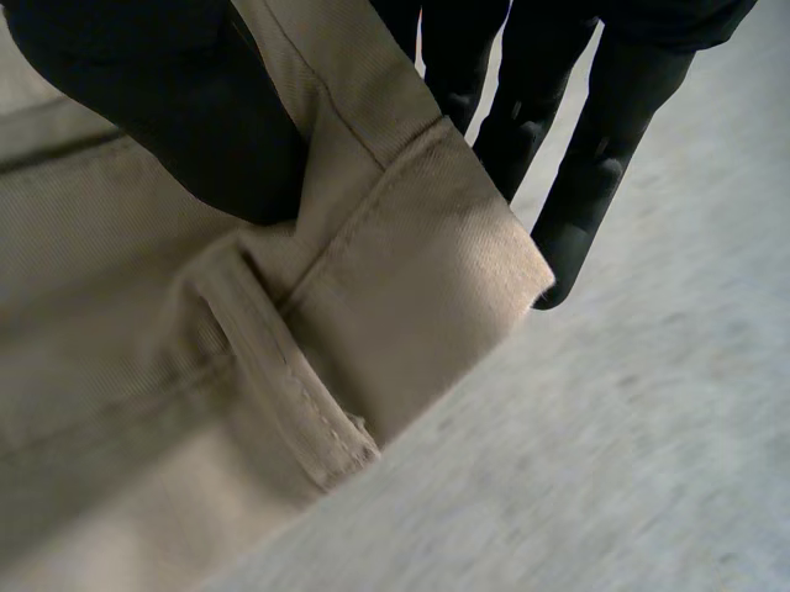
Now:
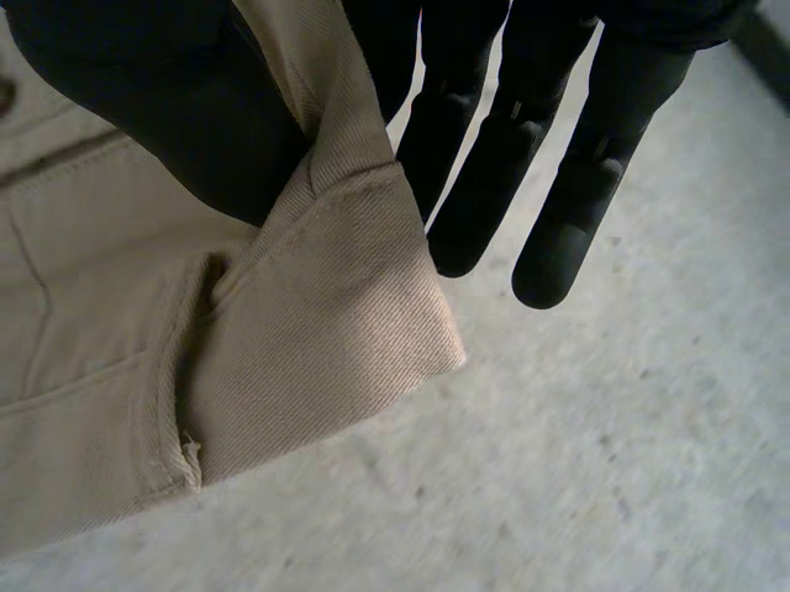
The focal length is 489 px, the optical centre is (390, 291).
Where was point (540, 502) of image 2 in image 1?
[559, 438]
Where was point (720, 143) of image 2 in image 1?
[768, 76]
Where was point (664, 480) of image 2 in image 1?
[685, 420]
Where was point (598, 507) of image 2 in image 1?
[617, 444]
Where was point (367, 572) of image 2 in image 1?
[393, 497]
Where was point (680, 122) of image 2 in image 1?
[725, 54]
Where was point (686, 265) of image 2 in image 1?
[721, 208]
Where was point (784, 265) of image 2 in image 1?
out of view
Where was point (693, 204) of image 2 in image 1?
[732, 143]
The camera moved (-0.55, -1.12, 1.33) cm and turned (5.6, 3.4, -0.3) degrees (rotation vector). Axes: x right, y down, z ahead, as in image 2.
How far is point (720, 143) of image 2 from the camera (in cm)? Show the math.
Match in image 1: (768, 76)
Lens distortion: small
Corrected for the turn = (768, 76) rotated by (-5.6, -3.4, 0.3) degrees = (712, 140)
Shift in x = 712 − 720 = -8 px, too small to triangulate
Estimated depth ≈ 89.2 cm
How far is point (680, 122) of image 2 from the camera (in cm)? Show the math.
Match in image 1: (725, 54)
Lens distortion: small
Corrected for the turn = (725, 54) rotated by (-5.6, -3.4, 0.3) degrees = (673, 119)
Shift in x = 673 − 680 = -7 px, too small to triangulate
Estimated depth ≈ 87.8 cm
